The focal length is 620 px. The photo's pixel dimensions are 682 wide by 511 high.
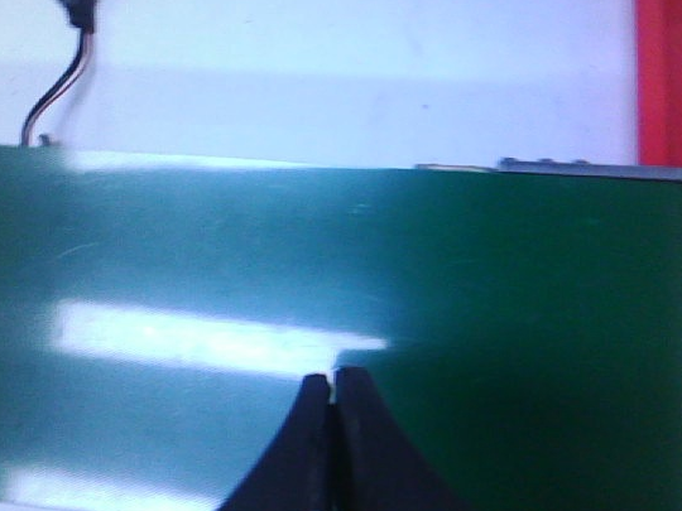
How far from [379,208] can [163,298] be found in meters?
0.094

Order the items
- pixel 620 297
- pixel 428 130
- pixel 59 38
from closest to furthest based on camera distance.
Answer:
pixel 620 297, pixel 428 130, pixel 59 38

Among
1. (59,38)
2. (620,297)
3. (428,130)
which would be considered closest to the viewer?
(620,297)

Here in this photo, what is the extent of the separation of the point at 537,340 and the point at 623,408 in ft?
0.125

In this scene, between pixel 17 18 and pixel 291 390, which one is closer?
pixel 291 390

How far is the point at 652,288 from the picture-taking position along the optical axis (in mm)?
238

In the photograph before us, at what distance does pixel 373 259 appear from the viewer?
0.247 metres

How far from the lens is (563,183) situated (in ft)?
0.810

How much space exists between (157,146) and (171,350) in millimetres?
136

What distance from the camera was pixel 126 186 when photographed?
25.9 cm

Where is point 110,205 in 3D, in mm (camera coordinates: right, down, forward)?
(-96, -21, 258)

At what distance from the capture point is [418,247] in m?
0.247

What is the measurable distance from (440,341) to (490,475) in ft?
0.168

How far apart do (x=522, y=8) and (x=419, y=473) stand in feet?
1.035

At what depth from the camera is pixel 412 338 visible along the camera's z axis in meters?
0.241

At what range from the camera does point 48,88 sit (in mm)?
346

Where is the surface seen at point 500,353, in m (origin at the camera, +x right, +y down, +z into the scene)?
(0.061, 0.037, 0.238)

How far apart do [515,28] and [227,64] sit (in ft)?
0.514

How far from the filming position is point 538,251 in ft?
0.798

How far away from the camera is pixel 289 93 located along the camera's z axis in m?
0.337

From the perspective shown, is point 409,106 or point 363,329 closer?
point 363,329

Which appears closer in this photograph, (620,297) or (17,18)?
(620,297)

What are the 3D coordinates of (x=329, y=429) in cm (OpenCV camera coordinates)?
(-0.2, 2.6, 9.2)
